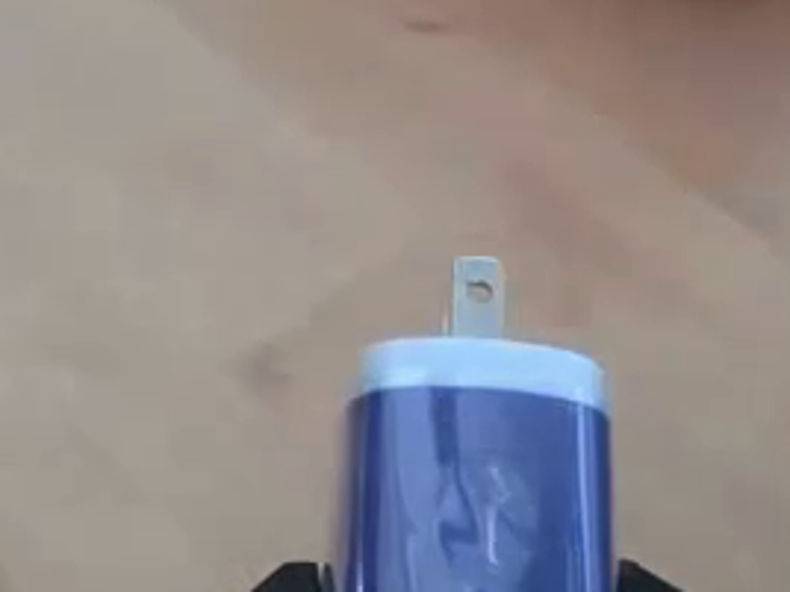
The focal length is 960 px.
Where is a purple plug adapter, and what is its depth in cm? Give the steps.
Position in the image: (479, 537)
Endpoints: (343, 490), (611, 490)
Size in the image = 611 − 343 = 268 px
Physical size ≈ 2.6 cm
Distance from the camera = focal length × physical size ÷ size in the image = 960 × 2.6 ÷ 268 = 9.3 cm
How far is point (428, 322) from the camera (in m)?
0.162
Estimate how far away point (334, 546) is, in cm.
9.4
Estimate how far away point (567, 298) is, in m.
0.166
